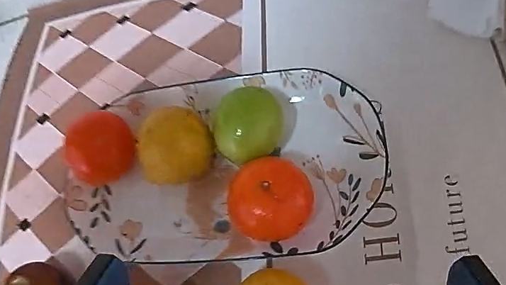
Q: After applying np.flipud to the image, which would appear higher, the small orange at (271, 191) or the yellow lemon-like fruit at (173, 140)?
A: The small orange
Q: If the image is covered over from the bottom upward, is the small orange at (271, 191) hidden before the yellow lemon-like fruit at (173, 140)?
A: Yes
Q: If this photo were rotated 90 degrees counterclockwise, would the yellow lemon-like fruit at (173, 140) end up below or above the small orange at (271, 191)?
A: Below
